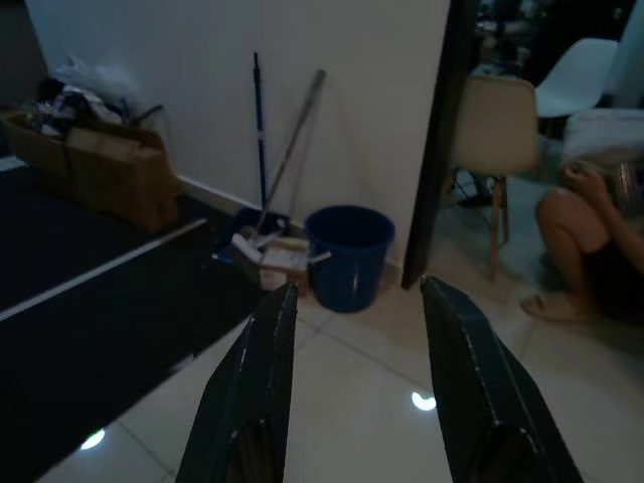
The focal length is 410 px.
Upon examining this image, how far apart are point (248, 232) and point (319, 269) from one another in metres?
0.402

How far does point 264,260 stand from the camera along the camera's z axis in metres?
1.291

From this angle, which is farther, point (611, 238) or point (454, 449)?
point (611, 238)

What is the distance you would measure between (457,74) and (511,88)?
0.184 metres

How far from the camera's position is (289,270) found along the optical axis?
1.259 meters

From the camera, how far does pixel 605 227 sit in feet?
3.656

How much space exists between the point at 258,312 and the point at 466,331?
47 millimetres

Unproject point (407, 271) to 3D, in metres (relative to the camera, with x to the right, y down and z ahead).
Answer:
(0.260, 0.103, 1.335)

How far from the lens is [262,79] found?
4.387 ft

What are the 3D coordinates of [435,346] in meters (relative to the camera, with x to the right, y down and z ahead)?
(0.025, 0.025, 0.095)

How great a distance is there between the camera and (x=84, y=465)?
0.872 meters

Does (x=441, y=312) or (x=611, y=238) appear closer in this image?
(x=441, y=312)

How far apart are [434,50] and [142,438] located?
1141mm

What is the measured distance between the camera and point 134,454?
892 mm

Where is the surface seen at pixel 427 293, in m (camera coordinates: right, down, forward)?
(0.026, 0.014, 0.107)

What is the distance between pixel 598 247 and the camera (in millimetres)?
1122

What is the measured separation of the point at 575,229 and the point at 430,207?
0.397 metres

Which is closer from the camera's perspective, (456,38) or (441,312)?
(441,312)

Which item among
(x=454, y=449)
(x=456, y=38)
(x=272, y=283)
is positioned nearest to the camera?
(x=454, y=449)

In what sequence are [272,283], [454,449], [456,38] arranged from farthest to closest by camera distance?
1. [272,283]
2. [456,38]
3. [454,449]

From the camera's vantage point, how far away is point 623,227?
3.536 feet

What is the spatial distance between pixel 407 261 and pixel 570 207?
0.481m

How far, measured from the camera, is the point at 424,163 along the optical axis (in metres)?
1.157
